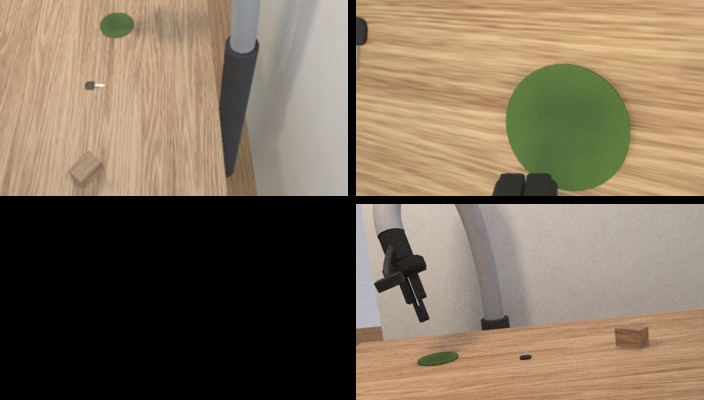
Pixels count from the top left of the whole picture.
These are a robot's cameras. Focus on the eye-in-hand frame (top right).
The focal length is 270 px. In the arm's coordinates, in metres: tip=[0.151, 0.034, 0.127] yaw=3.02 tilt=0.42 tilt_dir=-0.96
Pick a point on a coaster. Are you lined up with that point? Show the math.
Coaster: at (568, 126)
Going straight down, the gripper lands at: (584, 116)
Error right in the picture ≈ -0.011 m
Error up in the picture ≈ -0.008 m
Picture right, in the arm's axes = (cos(yaw), sin(yaw)) = (cos(3.02), sin(3.02)) = (-0.993, 0.121)
Picture up, in the arm's axes = (-sin(yaw), cos(yaw)) = (-0.121, -0.993)
Move = error right × picture right + error up × picture up = -0.011 × (-0.993, 0.121) + (-0.008) × (-0.121, -0.993) = (0.012, 0.007) m
Goal = tip + move = (0.151, 0.034) + (0.012, 0.007) = (0.163, 0.041) m
Distance to move = √(0.012² + 0.007²) = 0.014 m
Lined up (within 0.02 m)? 0.014 < 0.02, so yes
